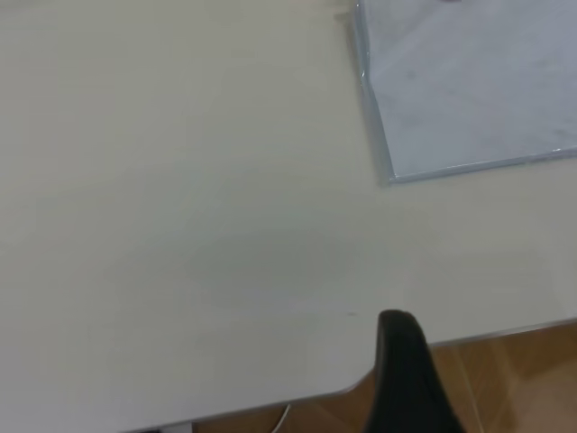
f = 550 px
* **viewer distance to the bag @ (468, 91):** 57.2 cm.
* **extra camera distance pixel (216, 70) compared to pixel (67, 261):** 9.1 cm.
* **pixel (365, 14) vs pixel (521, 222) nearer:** Pixel (521, 222).
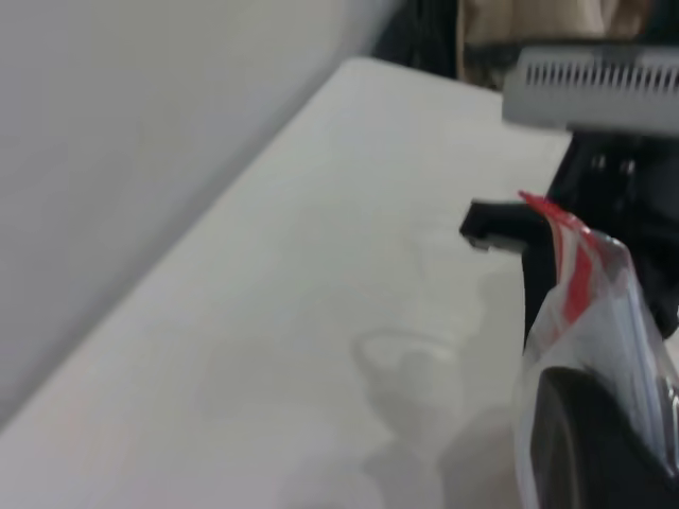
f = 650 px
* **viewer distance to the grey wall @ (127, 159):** 42.2 cm.
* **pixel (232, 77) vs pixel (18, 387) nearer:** Pixel (18, 387).
